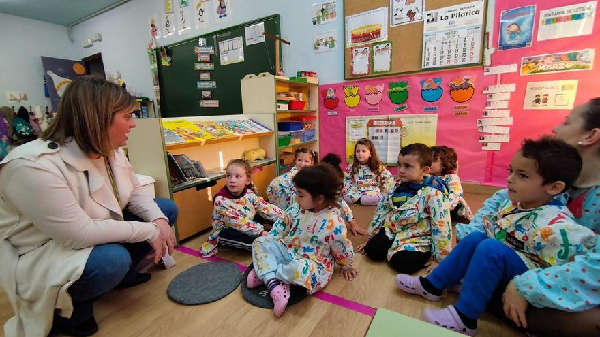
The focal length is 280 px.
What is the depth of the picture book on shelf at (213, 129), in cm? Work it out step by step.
Edge pixels: (195, 123), (236, 136)
True size ≈ 38.1 cm
Size in the image = √((236 - 195)² + (136 - 123)²) = 43 px
Depth = focal length · true size / size in the image = 280 · 38.1 / 43 = 248.1 cm
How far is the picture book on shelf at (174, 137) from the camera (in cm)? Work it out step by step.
Edge pixels: (164, 141), (184, 141)
True size ≈ 14.7 cm
Size in the image = 184 - 164 = 20 px
Depth = focal length · true size / size in the image = 280 · 14.7 / 20 = 205.8 cm
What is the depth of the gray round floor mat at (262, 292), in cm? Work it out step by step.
Edge pixels: (244, 272), (303, 299)
True size ≈ 33.1 cm
Size in the image = √((303 - 244)² + (299 - 272)²) = 65 px
Depth = focal length · true size / size in the image = 280 · 33.1 / 65 = 142.6 cm
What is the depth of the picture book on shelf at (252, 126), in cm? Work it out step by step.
Edge pixels: (236, 120), (271, 130)
True size ≈ 38.5 cm
Size in the image = √((271 - 236)² + (130 - 120)²) = 36 px
Depth = focal length · true size / size in the image = 280 · 38.5 / 36 = 299.4 cm
